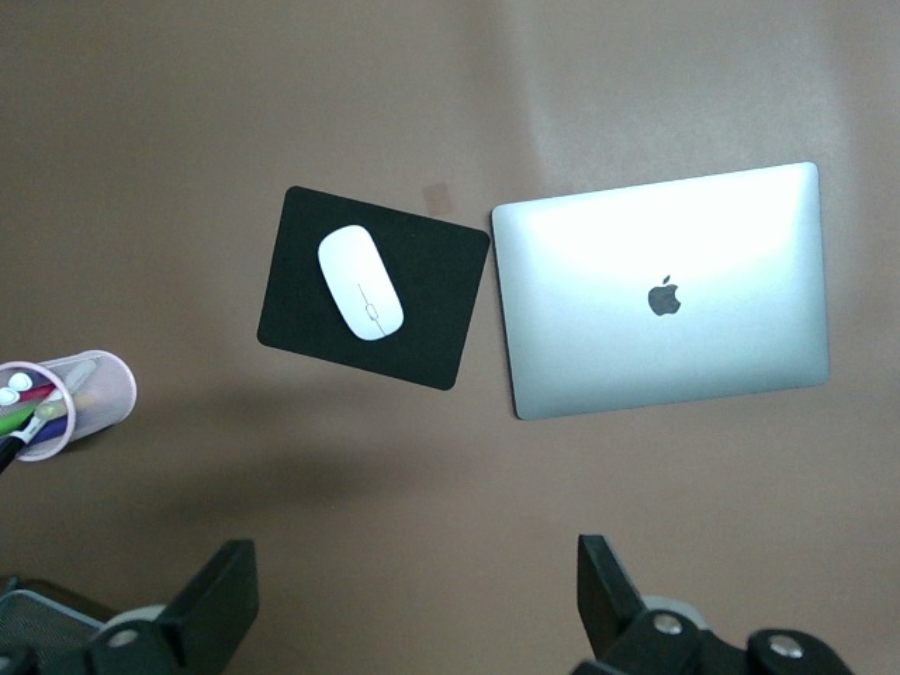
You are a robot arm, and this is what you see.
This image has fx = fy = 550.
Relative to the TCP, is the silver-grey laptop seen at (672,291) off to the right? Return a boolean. True
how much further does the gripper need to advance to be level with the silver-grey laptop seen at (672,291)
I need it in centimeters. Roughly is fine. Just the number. 36
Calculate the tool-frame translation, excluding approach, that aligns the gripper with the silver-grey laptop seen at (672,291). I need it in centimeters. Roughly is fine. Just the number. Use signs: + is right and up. (22, 8)
